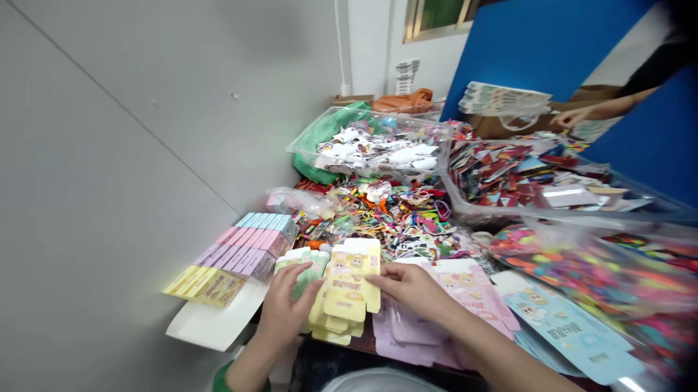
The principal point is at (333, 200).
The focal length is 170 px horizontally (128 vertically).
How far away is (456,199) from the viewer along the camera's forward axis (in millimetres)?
383

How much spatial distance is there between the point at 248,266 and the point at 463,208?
0.484m

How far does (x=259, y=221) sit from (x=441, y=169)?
1.707 feet

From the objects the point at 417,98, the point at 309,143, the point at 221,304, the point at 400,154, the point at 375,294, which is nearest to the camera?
the point at 375,294

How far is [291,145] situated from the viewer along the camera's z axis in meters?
0.534

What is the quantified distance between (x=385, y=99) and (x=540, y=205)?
1.611m

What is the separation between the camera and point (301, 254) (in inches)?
15.78

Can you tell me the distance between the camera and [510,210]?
359mm

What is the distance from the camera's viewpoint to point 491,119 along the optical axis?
81.8cm

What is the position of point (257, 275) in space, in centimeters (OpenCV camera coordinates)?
(-15.4, 20.2, 34.6)

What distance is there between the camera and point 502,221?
38.6 cm

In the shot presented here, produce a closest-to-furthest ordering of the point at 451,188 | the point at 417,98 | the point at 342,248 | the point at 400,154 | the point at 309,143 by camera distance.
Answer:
the point at 342,248, the point at 451,188, the point at 400,154, the point at 309,143, the point at 417,98

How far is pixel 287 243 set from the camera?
1.486ft

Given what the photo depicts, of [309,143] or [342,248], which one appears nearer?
[342,248]

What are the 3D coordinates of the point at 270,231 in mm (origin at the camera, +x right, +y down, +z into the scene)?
(-156, 101, 424)

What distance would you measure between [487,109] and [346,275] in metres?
1.207

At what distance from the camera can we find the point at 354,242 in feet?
0.998

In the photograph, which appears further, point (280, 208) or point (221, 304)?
point (280, 208)

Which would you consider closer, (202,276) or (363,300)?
(363,300)

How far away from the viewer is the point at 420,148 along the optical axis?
20.58 inches

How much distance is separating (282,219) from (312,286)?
248mm

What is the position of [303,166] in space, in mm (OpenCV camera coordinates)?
(-123, -185, 696)

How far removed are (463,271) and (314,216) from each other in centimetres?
38.0
